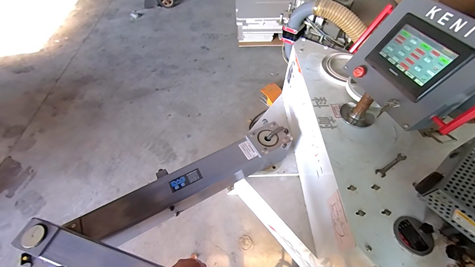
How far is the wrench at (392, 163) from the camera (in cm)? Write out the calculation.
Edges: (376, 174), (403, 155)
Physical span parallel to the image plane ≈ 12.4 cm
Span in the image = √((403 - 376)² + (174 - 155)²) = 33 px
Focal length ≈ 220 px
Depth = focal length · physical span / span in the image = 220 · 12.4 / 33 = 82.7 cm
